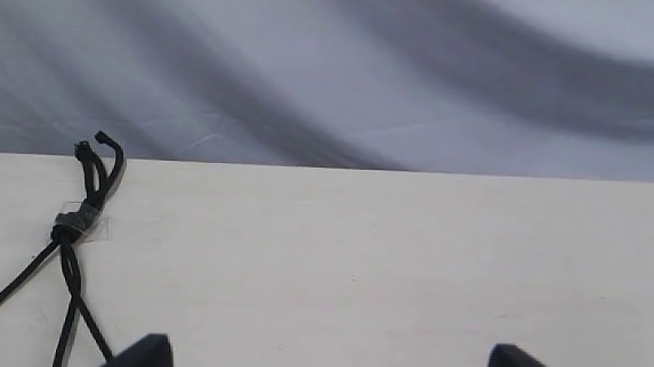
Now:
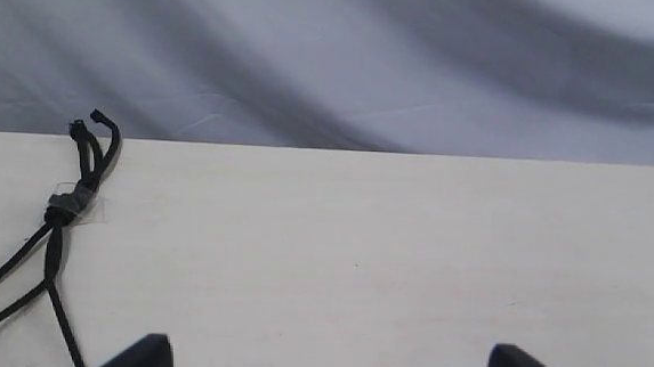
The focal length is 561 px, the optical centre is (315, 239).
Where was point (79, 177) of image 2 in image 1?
[84, 196]
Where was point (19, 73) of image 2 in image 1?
[24, 95]
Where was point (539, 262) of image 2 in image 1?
[533, 275]
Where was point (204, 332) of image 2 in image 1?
[208, 345]
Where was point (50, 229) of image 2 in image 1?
[57, 247]
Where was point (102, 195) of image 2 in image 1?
[107, 213]
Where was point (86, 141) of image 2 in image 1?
[91, 162]
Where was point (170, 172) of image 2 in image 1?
[173, 191]
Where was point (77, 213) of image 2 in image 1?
[82, 231]
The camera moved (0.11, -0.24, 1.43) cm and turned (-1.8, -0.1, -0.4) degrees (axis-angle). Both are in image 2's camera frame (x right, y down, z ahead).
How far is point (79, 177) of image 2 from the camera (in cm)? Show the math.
Match in image 1: (84, 196)
Lens distortion: small
With the camera's turn undone = (84, 196) rotated by (1.8, 0.1, 0.4) degrees = (85, 177)
Disparity in x = 85 - 79 = 6 px, too small to triangulate
Estimated depth ≈ 56.6 cm
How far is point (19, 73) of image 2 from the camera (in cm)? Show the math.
Match in image 1: (24, 95)
Lens distortion: small
With the camera's turn undone = (24, 95) rotated by (1.8, 0.1, 0.4) degrees = (24, 74)
Disparity in x = 24 - 19 = 5 px, too small to triangulate
Estimated depth ≈ 96.5 cm
